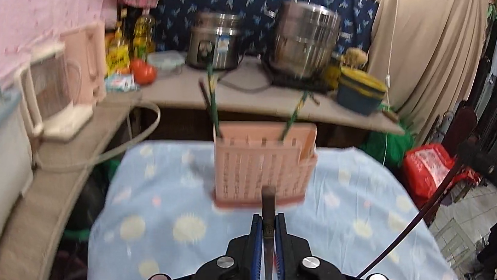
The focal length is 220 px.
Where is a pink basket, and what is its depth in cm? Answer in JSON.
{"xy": [251, 159], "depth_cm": 34.7}
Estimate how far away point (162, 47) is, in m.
1.035
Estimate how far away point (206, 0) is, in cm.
86.4
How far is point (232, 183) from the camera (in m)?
0.372
